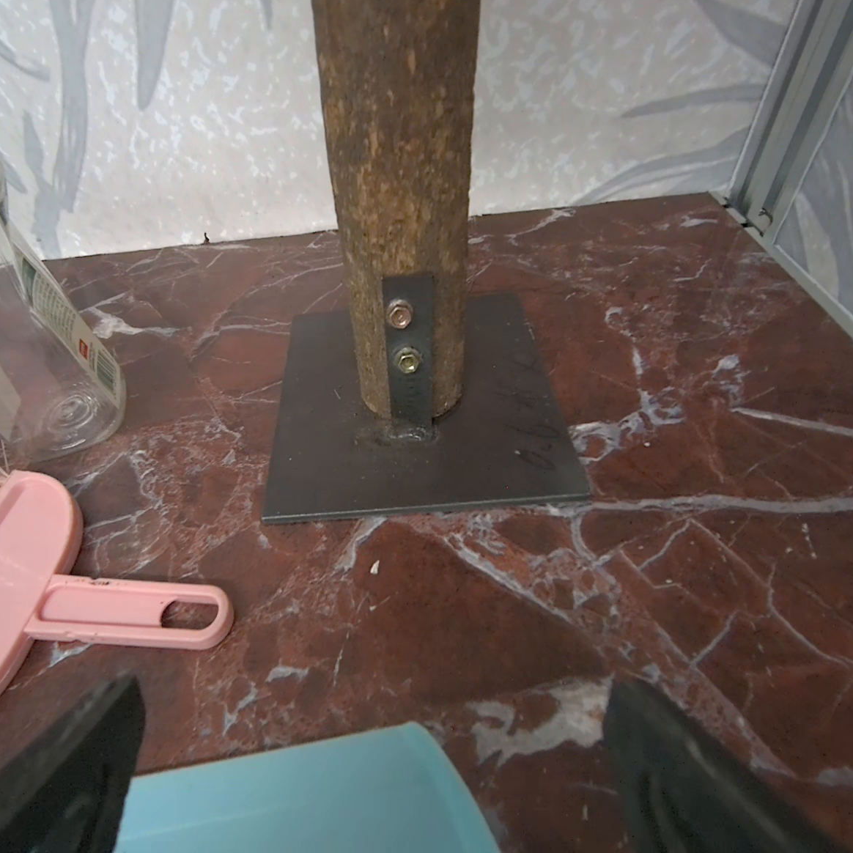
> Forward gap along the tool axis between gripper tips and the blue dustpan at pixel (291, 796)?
2.4 centimetres
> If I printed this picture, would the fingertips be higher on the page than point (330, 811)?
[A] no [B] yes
[B] yes
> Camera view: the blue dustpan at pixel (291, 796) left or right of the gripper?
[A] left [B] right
[A] left
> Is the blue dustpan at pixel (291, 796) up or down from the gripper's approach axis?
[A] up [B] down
[B] down
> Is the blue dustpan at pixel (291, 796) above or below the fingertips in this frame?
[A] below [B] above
[A] below
